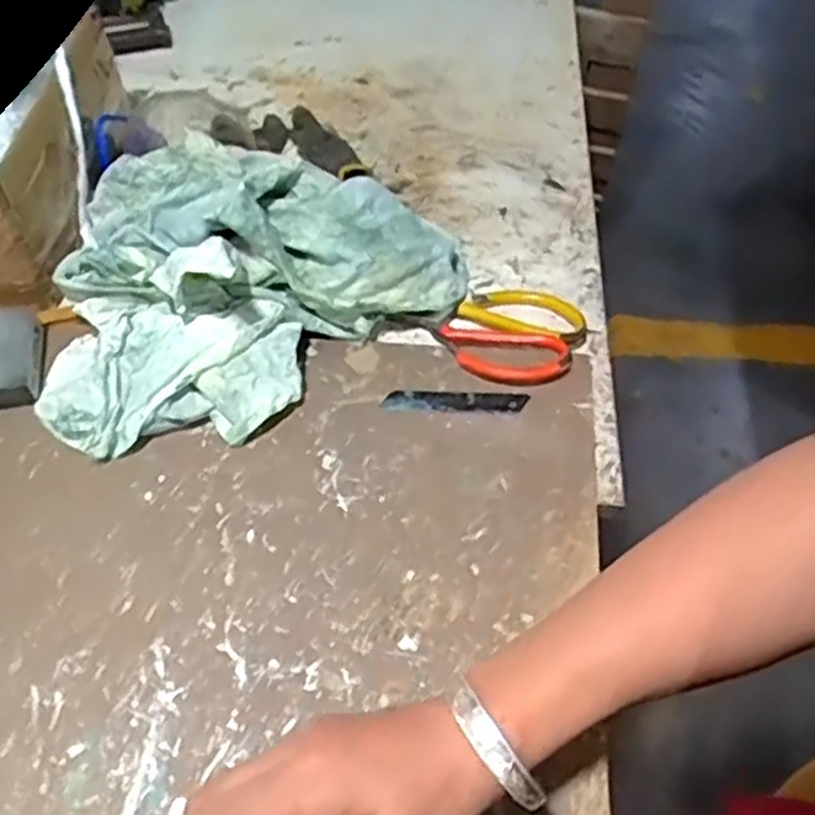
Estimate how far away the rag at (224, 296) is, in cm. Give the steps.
Edges: (53, 280), (468, 280)
Physical size ~ 30.4 cm
Size in pixels = 468 - 53 = 415 px
Focal length ~ 800 px
Distance from the camera = focal length * physical size / size in pixels = 800 * 30.4 / 415 = 58.6 cm
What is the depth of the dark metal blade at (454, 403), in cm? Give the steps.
Edges: (383, 400), (526, 403)
Physical size ~ 10.0 cm
Size in pixels = sqrt((526 - 383)**2 + (403 - 400)**2) = 143 px
Distance from the camera = focal length * physical size / size in pixels = 800 * 10.0 / 143 = 55.9 cm
